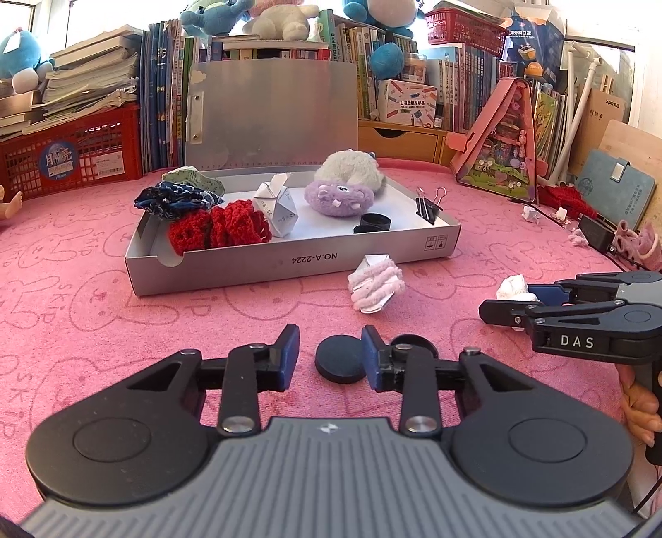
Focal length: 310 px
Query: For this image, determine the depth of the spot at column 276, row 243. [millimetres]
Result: approximately 223 mm
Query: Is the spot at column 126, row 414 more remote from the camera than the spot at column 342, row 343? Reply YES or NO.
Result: NO
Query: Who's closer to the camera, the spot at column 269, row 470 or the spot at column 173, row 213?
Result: the spot at column 269, row 470
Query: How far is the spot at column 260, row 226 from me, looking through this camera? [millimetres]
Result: approximately 260 mm
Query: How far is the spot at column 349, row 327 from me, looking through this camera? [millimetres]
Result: approximately 205 mm
